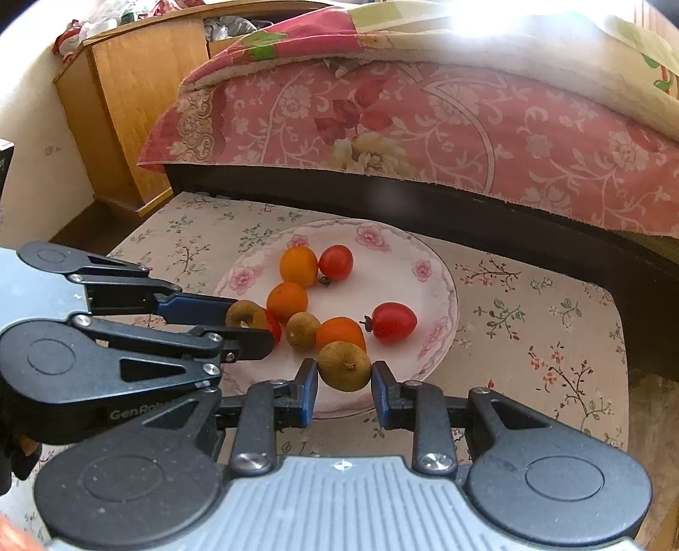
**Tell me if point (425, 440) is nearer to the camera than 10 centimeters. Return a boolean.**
true

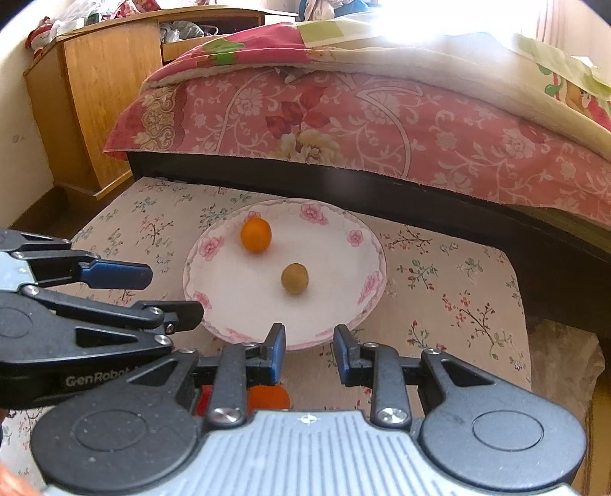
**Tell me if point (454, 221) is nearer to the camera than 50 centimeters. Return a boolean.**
true

